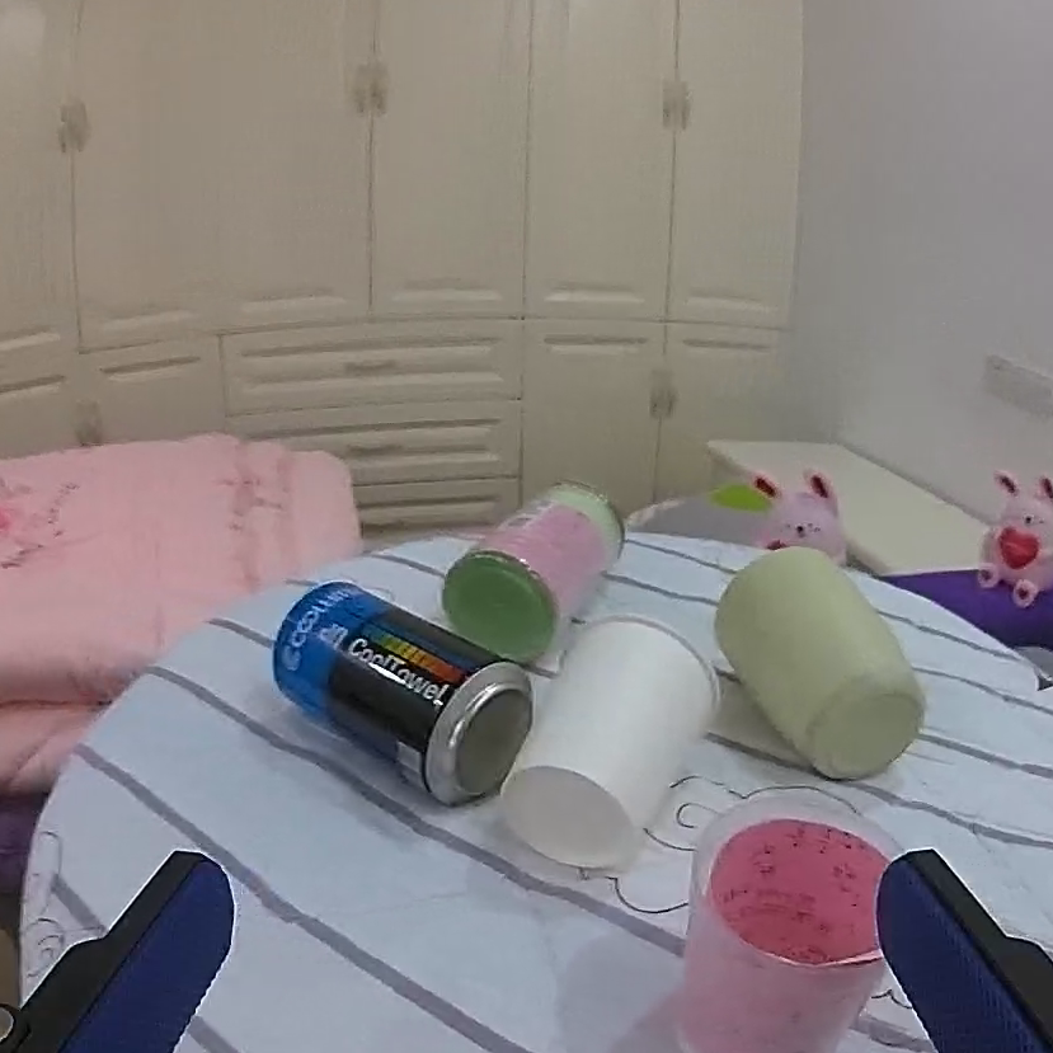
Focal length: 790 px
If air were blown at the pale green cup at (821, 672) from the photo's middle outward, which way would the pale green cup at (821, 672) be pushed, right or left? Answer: right
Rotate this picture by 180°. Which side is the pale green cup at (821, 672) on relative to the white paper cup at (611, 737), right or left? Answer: left
